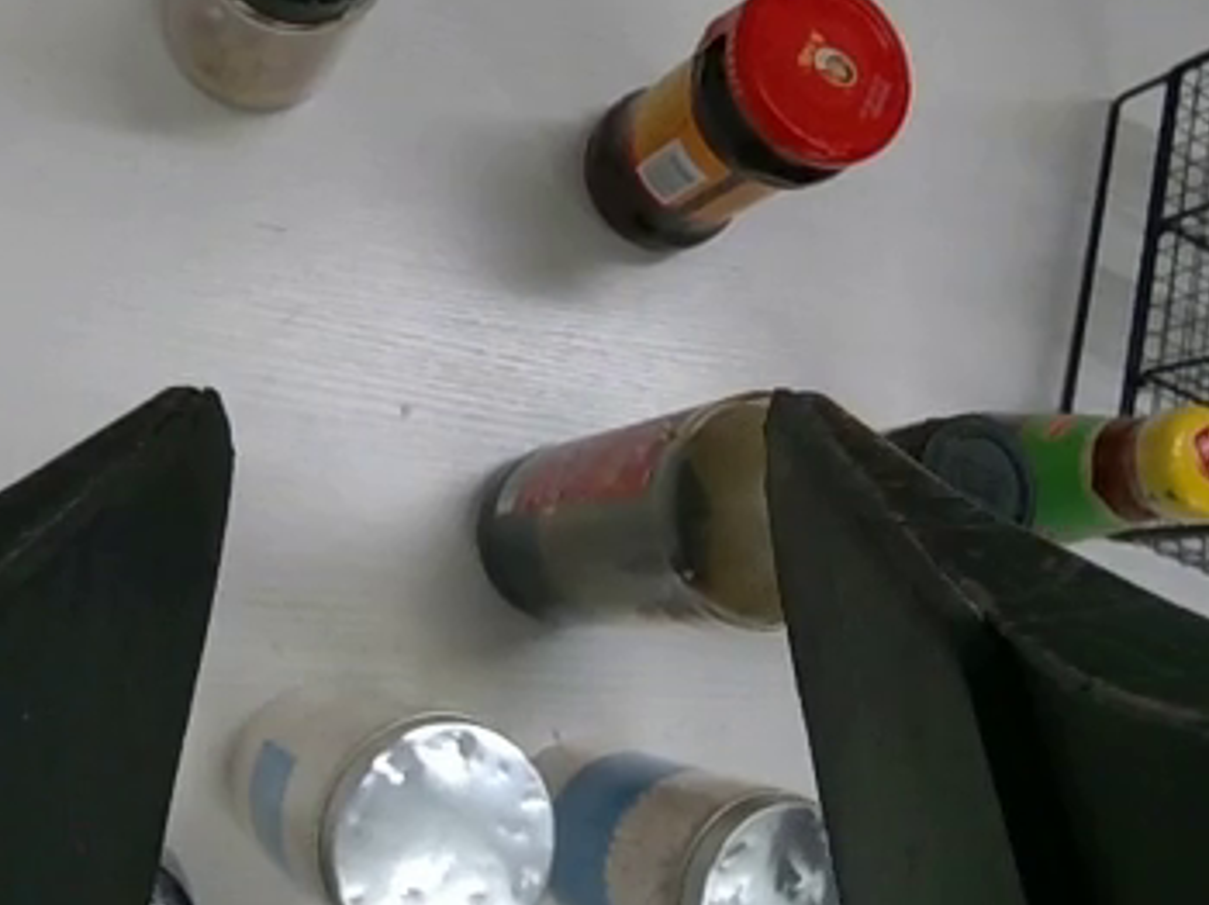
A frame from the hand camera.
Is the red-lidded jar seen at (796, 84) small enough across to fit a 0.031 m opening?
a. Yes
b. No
b

